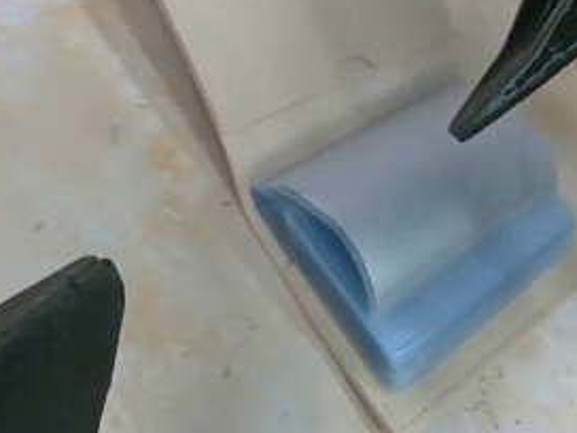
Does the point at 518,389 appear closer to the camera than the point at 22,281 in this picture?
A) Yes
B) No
B)

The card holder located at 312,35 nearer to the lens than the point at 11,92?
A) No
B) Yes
A)

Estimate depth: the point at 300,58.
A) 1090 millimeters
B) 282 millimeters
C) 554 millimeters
B)

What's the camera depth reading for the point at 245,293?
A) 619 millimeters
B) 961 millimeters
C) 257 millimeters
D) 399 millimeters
C)

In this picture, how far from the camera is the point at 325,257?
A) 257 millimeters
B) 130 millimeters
A)

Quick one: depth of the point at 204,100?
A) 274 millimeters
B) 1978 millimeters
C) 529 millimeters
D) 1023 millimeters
A)

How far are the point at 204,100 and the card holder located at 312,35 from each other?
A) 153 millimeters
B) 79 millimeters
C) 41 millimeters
C)

